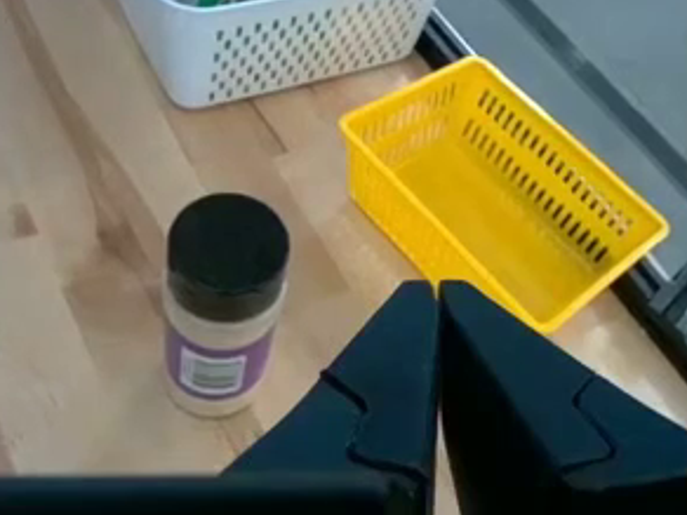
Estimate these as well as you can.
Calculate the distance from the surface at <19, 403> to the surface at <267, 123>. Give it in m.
I'd say 0.207 m.
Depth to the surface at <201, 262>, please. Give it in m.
The depth is 0.276 m.
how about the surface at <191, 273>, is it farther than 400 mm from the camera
Nope
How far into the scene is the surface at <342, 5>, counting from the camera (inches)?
About 16.8 in.
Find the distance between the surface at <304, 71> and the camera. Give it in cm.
Close to 46.5 cm.
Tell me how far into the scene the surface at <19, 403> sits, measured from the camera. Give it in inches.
About 13.7 in from the camera.
